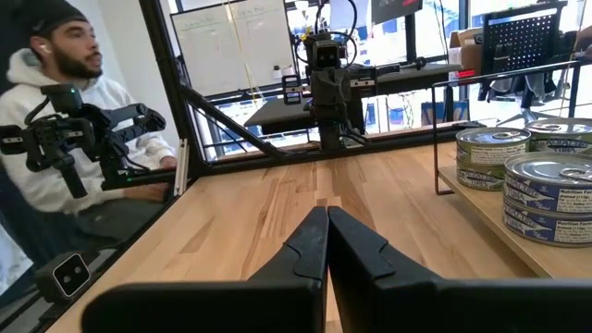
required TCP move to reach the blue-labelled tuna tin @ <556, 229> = 22.0cm right, 9.3cm down, 13.9cm forward.
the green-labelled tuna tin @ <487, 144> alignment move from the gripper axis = 22.2cm right, 5.0cm down.
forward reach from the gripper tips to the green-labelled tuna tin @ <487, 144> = 26.8cm.
